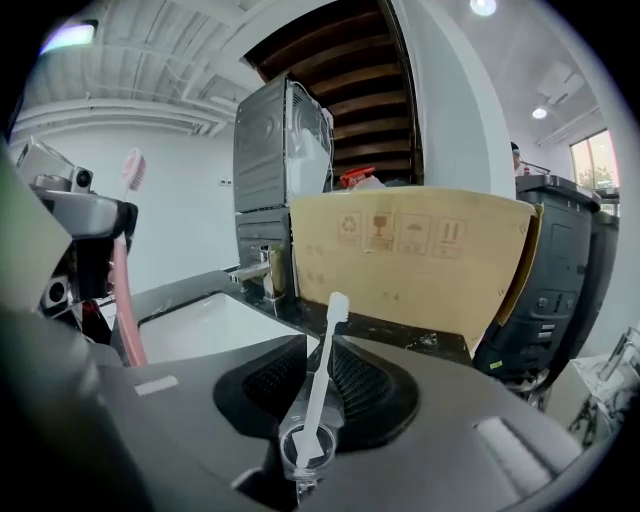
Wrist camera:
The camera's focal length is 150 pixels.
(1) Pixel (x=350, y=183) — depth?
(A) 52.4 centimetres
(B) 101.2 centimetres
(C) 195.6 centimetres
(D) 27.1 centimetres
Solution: (A)
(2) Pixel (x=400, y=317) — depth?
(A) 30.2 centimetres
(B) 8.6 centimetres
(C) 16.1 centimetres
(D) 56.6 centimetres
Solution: (A)
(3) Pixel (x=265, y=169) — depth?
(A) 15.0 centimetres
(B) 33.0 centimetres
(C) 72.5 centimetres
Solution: (C)
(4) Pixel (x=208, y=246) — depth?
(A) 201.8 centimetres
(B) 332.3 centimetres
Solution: (A)
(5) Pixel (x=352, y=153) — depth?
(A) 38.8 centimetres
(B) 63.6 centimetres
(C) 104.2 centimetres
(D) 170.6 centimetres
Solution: (D)
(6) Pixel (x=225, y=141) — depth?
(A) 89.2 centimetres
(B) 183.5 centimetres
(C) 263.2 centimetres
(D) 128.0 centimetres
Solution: (B)
